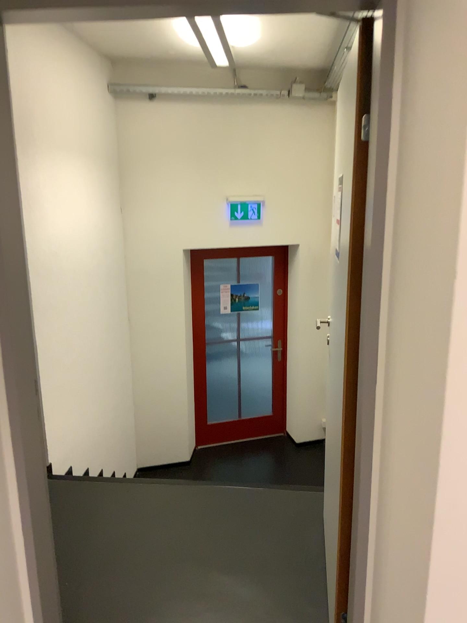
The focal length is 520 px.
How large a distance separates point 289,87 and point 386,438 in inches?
157

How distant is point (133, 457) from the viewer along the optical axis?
4773 mm

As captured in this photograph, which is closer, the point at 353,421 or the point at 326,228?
the point at 353,421

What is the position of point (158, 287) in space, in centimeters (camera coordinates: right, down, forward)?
(-66, -16, 461)

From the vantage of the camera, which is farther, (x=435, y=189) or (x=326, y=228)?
(x=326, y=228)

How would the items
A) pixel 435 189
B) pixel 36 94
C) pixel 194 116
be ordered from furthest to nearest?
pixel 194 116 → pixel 36 94 → pixel 435 189

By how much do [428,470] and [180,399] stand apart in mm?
4135

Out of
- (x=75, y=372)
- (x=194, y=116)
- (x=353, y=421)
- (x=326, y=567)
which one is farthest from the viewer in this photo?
(x=194, y=116)

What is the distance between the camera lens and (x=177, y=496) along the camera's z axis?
2.70 m

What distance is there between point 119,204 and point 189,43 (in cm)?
138

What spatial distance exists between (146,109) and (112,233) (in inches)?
42.0

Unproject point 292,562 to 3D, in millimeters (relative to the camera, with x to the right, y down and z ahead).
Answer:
(257, 1116, 2242)

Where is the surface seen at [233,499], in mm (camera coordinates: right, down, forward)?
(5, 1007, 2682)

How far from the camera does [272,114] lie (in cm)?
457

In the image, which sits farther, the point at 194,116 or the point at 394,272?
the point at 194,116

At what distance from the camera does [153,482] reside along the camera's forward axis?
2871mm

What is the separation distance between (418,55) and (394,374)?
0.65 m

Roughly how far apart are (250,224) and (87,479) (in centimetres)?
271

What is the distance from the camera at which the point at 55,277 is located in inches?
118

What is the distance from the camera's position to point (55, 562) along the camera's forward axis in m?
2.23

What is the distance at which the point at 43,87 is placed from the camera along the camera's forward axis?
2838mm

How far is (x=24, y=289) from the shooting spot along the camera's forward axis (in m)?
1.39

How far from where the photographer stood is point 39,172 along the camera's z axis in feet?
9.28
